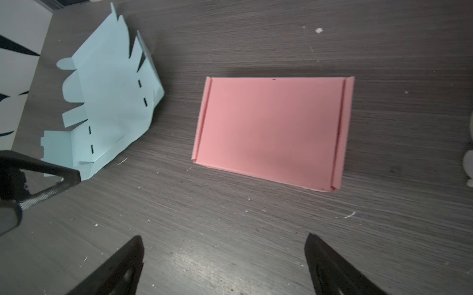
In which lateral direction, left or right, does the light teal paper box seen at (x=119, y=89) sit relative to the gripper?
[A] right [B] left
[B] left
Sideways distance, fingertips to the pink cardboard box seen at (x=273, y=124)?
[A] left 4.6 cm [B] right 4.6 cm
[B] right 4.6 cm
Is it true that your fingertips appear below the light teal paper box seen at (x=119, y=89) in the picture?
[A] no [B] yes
[B] yes
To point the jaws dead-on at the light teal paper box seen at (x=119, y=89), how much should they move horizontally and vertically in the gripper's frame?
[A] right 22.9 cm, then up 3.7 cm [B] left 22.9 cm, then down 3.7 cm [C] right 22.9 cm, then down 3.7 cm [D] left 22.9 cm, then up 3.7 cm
[D] left 22.9 cm, then up 3.7 cm
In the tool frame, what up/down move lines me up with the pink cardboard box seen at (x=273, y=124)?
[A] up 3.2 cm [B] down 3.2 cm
[A] up 3.2 cm
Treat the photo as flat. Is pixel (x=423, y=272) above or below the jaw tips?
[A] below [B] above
[A] below
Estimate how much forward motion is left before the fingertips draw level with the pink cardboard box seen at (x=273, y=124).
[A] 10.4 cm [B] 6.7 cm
[A] 10.4 cm
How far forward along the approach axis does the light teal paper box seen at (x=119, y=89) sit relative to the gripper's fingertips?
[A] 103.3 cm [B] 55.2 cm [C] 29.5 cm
[C] 29.5 cm
